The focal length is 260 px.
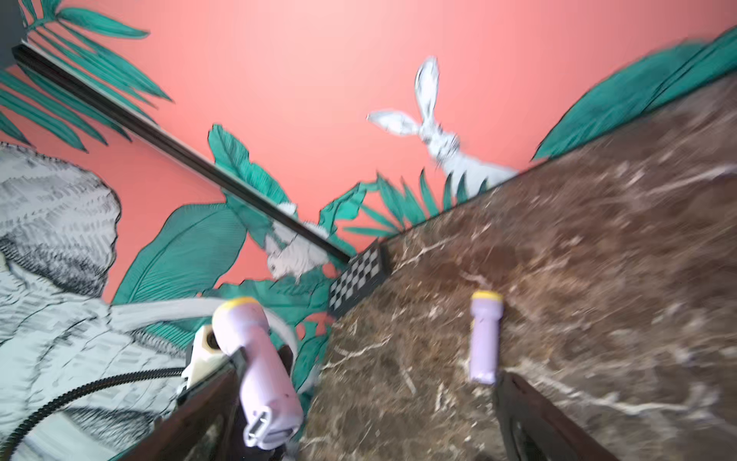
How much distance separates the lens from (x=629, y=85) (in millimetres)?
404

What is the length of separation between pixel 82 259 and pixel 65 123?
310 mm

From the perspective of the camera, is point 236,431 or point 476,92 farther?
point 476,92

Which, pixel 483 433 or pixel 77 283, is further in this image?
pixel 77 283

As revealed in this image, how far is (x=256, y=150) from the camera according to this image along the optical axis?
68.7 cm

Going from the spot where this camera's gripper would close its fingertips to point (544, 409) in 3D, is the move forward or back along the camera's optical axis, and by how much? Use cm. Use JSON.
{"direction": "back", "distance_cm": 2.4}

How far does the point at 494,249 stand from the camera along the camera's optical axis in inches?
19.18

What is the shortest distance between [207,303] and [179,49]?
536mm

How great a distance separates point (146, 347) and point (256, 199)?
0.440 m

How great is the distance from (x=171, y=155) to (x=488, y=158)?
2.693ft

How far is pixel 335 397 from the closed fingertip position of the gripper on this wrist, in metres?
0.633

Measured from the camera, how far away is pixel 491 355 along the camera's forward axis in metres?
0.374

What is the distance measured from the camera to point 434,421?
1.373 ft

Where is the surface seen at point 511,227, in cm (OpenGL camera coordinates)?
(27.3, 1.6, -48.2)

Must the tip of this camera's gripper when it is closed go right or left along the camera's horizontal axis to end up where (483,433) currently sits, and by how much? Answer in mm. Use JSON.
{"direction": "right", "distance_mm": 164}

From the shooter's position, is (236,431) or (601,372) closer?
(236,431)

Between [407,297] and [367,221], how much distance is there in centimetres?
27.7

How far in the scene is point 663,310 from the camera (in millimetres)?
283

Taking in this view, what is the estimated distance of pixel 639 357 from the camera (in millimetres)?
280

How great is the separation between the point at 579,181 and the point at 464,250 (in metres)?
0.219

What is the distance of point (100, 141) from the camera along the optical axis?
63.3cm

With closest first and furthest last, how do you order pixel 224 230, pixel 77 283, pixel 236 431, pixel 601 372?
pixel 236 431 → pixel 601 372 → pixel 77 283 → pixel 224 230

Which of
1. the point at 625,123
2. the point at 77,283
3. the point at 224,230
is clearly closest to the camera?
the point at 625,123

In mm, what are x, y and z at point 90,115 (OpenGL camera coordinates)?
(-677, 279, -635)

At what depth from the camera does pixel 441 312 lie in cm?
51.2

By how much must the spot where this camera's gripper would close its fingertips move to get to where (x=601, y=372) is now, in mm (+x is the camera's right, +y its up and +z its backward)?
(273, -95, -202)

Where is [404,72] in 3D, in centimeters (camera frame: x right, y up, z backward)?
(7.2, 27.9, -46.8)
